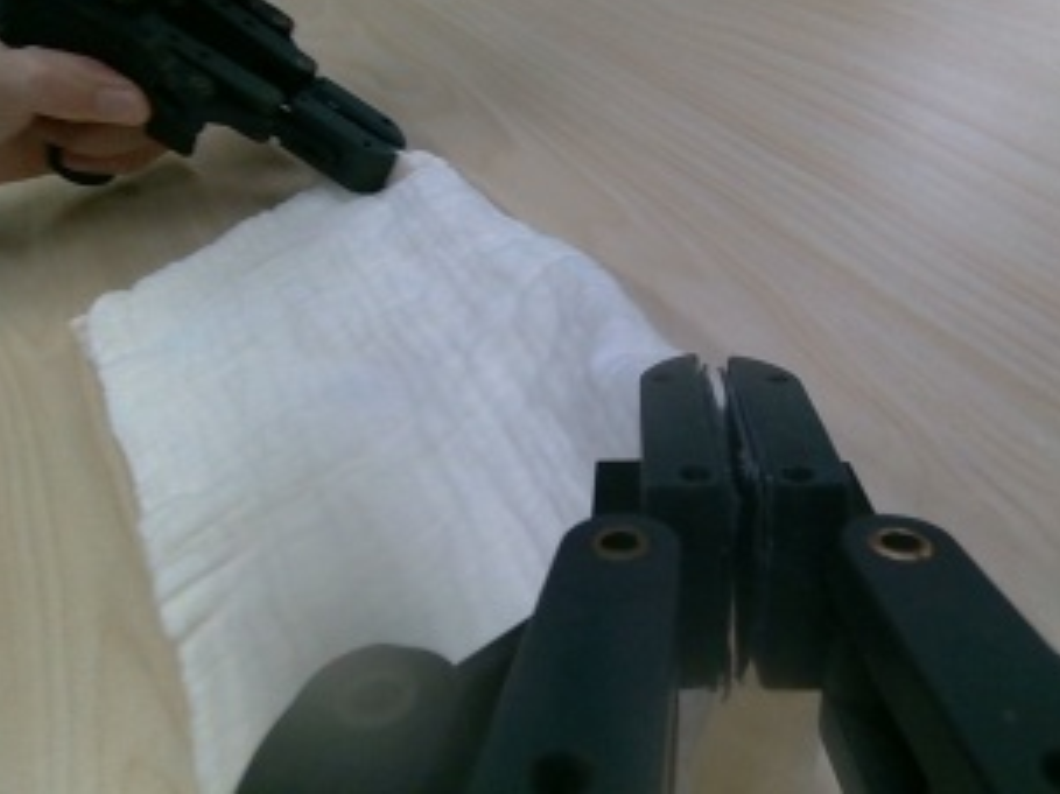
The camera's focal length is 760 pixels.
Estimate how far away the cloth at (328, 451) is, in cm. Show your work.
Real span ≈ 15.0 cm
Opposite edges: (148, 554), (617, 288)
Span in the image = √((617 − 148)² + (554 − 288)²) = 539 px
Depth = focal length × real span ÷ span in the image = 760 × 15.0 ÷ 539 = 21.2 cm
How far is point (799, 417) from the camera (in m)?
0.09
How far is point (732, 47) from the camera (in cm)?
31.8
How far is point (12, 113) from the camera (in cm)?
26.3
